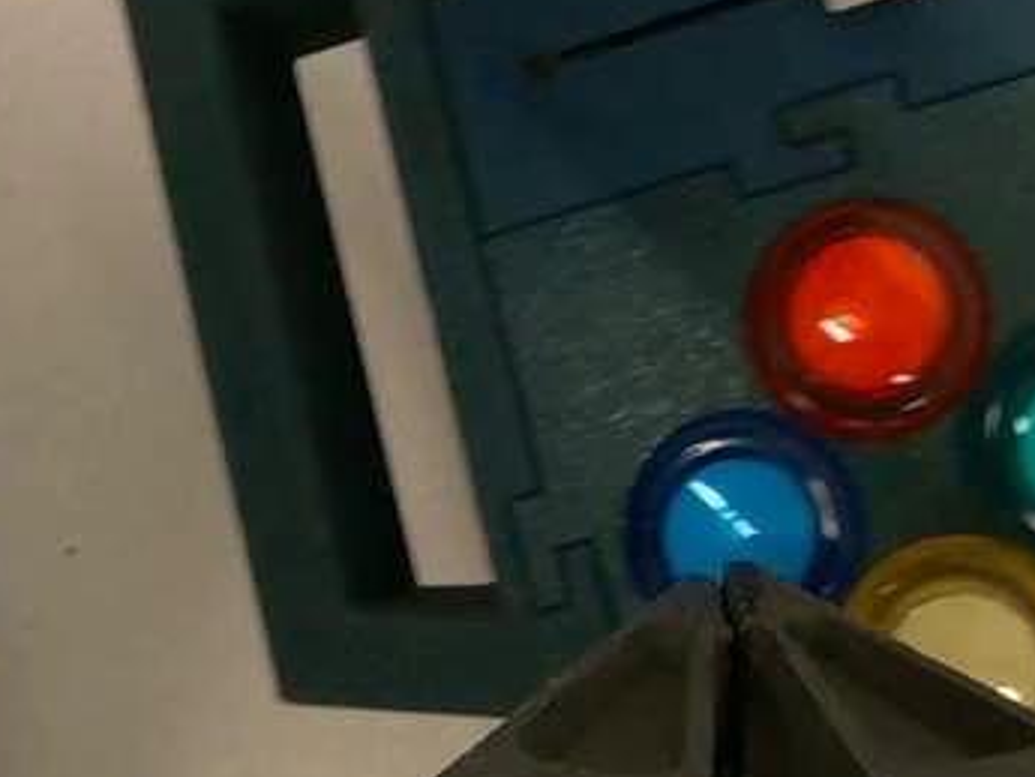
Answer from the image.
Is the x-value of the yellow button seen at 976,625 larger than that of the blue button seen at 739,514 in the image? Yes.
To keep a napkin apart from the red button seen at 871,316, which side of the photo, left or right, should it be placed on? Left.
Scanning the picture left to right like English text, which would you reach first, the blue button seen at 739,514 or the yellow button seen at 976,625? The blue button.
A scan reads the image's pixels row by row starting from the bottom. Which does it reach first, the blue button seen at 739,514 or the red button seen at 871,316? The blue button.
